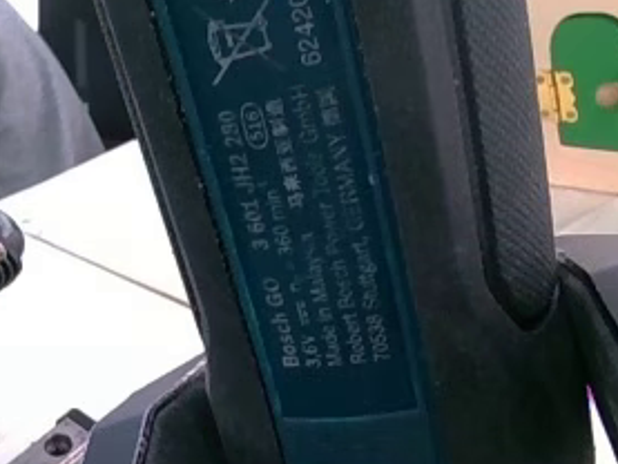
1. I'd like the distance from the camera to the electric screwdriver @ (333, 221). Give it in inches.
Measured from the camera, the electric screwdriver @ (333, 221) is 2.7 in away.
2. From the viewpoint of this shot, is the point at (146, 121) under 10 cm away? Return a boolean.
True
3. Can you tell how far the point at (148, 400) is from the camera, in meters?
The camera is separated from the point at (148, 400) by 0.090 m.
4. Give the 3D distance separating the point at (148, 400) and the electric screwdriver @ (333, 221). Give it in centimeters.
The vector from the point at (148, 400) to the electric screwdriver @ (333, 221) has a length of 3.3 cm.
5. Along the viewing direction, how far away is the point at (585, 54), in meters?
The point at (585, 54) has a depth from the camera of 0.417 m.
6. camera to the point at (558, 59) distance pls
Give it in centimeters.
Seen from the camera, the point at (558, 59) lies at a depth of 42.7 cm.
